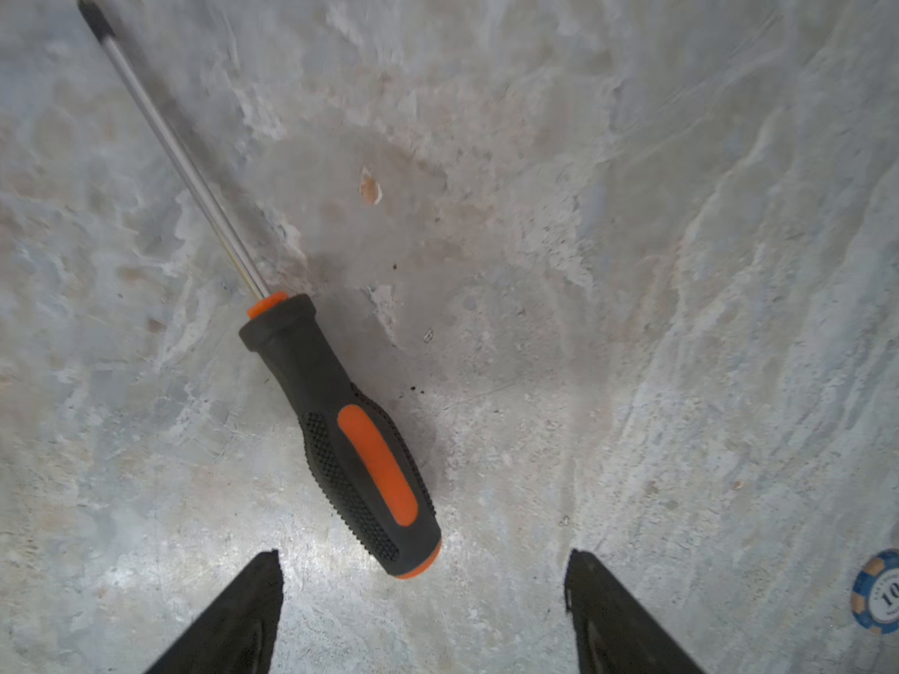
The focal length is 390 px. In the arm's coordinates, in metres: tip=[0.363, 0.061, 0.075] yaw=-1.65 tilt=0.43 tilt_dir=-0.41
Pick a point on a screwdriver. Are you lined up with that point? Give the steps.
Screwdriver: pixel (358, 456)
Spot straight below the gripper: (417, 497)
Gap right in the picture ≈ -0.019 m
Gap up in the picture ≈ 0.014 m
Picture right, in the arm's axes = (cos(yaw), sin(yaw)) = (cos(-1.65), sin(-1.65)) = (-0.079, -0.997)
Picture up, in the arm's axes = (-sin(yaw), cos(yaw)) = (0.997, -0.079)
Move = gap right × picture right + gap up × picture up = -0.019 × (-0.079, -0.997) + 0.014 × (0.997, -0.079) = (0.015, 0.018) m
New position = tip + move = (0.363, 0.061) + (0.015, 0.018) = (0.378, 0.079) m
Distance to move = √(0.015² + 0.018²) = 0.023 m
Lined up (within 0.02 m)? 0.023 ≥ 0.02, so no
